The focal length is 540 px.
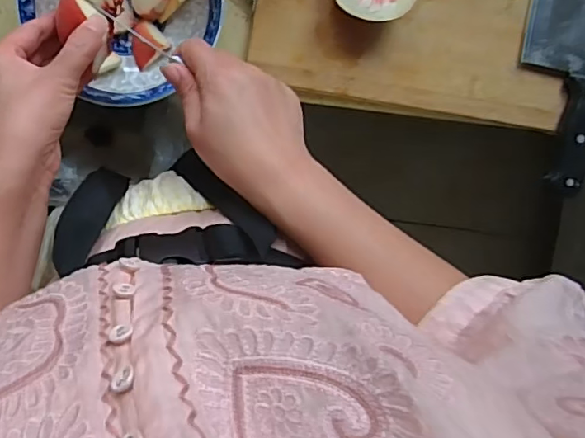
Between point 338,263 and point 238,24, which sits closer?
point 338,263

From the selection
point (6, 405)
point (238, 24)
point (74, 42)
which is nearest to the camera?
point (6, 405)

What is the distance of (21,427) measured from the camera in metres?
0.188

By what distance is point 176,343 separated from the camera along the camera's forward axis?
0.680ft

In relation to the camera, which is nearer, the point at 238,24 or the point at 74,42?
the point at 74,42

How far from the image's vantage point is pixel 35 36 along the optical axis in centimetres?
35.4

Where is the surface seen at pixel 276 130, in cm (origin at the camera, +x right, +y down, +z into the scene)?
(-1.2, -5.9, 36.2)

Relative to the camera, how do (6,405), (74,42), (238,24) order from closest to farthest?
1. (6,405)
2. (74,42)
3. (238,24)

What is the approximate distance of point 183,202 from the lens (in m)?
0.401

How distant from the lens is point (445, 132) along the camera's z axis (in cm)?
120.7

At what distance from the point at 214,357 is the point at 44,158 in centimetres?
20.1

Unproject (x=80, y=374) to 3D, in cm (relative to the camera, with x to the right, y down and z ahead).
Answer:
(-8.2, 6.0, 20.5)

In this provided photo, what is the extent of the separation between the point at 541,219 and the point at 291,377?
1.096 m

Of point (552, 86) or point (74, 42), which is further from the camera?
point (552, 86)

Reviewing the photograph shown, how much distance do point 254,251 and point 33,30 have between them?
22.3 cm

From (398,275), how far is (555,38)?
30.5cm

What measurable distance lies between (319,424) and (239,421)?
0.027 meters

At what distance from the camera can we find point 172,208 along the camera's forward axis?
39.9 centimetres

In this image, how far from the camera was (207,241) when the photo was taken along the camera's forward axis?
34.1cm

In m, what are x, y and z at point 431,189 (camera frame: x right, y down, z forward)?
(0.297, -0.073, 1.291)

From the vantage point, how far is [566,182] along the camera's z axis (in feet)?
1.763

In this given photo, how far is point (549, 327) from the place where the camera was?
0.299 meters

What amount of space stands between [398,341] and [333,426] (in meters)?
0.054
